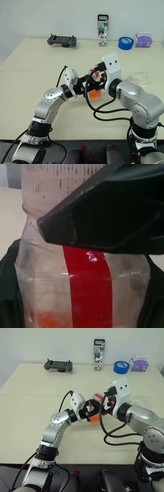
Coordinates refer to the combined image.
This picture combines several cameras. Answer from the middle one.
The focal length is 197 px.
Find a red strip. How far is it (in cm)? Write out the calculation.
Pixel: (86, 287)
Endpoints: (71, 296), (111, 291)
Size in pixels = sqrt((111 - 71)**2 + (296 - 291)**2) = 40 px
True size ~ 1.2 cm
Distance = focal length * true size / size in pixels = 197 * 1.2 / 40 = 5.9 cm
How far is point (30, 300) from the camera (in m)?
0.061
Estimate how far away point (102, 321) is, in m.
0.060
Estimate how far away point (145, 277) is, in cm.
6.1
